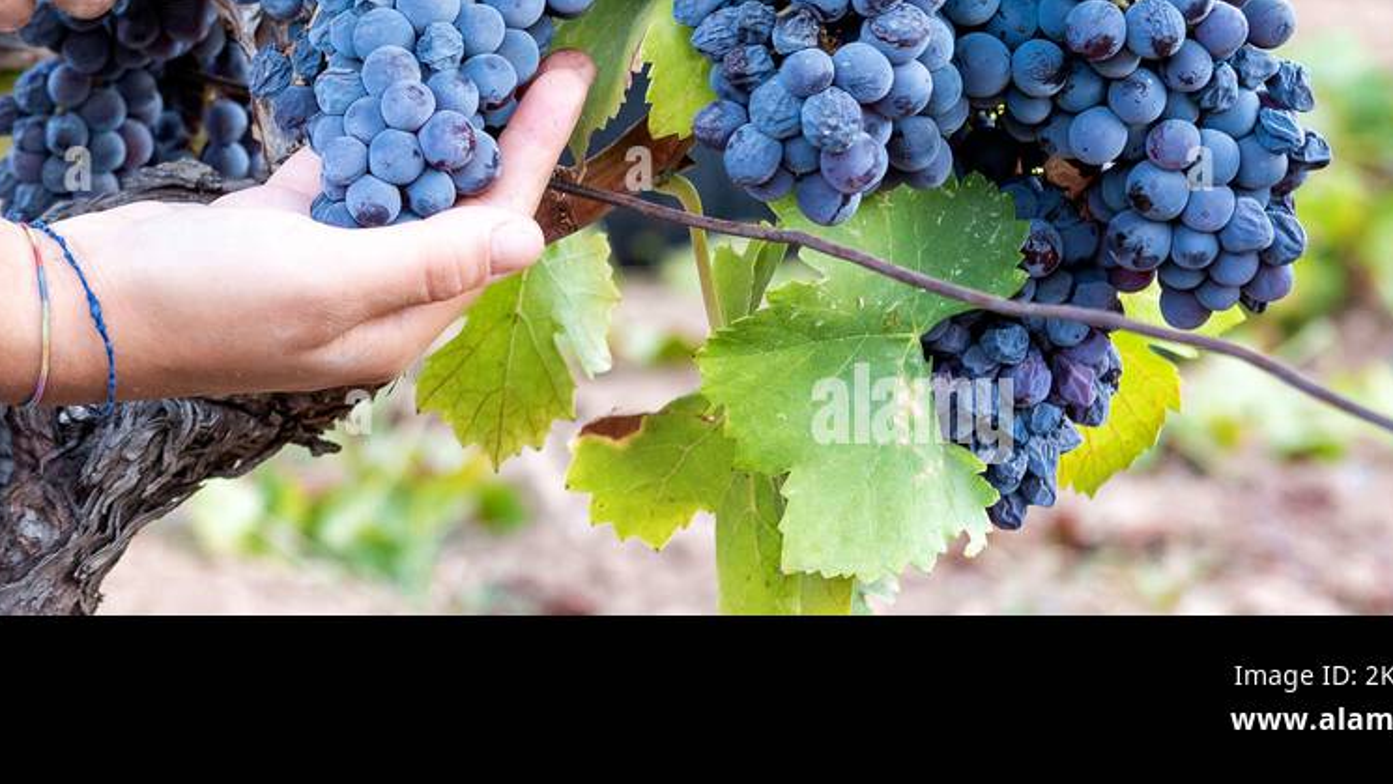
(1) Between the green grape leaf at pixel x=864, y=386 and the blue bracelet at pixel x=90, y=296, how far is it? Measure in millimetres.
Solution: 236 millimeters
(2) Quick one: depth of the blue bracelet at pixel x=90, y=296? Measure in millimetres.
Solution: 919 millimeters
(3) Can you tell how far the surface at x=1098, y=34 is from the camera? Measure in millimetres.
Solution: 906 millimeters
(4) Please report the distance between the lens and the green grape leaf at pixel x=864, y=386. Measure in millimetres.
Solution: 979 millimeters
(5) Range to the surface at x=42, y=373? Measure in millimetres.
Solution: 916 millimeters
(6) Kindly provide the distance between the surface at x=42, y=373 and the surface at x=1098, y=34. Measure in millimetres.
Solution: 308 millimeters
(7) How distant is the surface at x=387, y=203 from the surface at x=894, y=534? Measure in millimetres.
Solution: 197 millimeters
